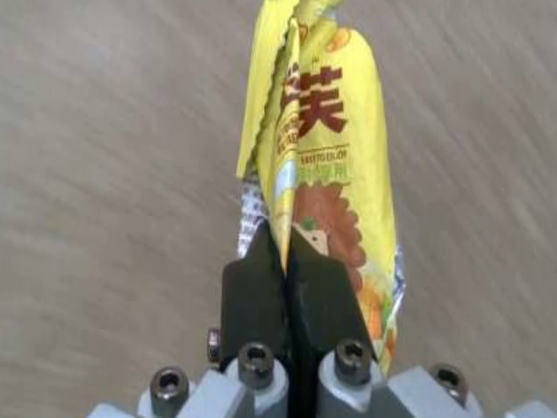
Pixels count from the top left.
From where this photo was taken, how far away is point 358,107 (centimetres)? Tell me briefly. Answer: Point 358,107 appears at a camera distance of 15.2 cm.
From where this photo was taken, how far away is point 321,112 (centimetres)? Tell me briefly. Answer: Point 321,112 appears at a camera distance of 15.1 cm.
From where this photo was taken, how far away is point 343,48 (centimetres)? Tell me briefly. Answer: Point 343,48 appears at a camera distance of 15.5 cm.
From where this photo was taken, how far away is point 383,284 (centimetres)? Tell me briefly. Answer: Point 383,284 appears at a camera distance of 14.4 cm.
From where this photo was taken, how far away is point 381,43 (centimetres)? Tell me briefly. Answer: Point 381,43 appears at a camera distance of 26.0 cm.
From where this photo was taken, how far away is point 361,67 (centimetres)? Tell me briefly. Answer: Point 361,67 appears at a camera distance of 15.5 cm.
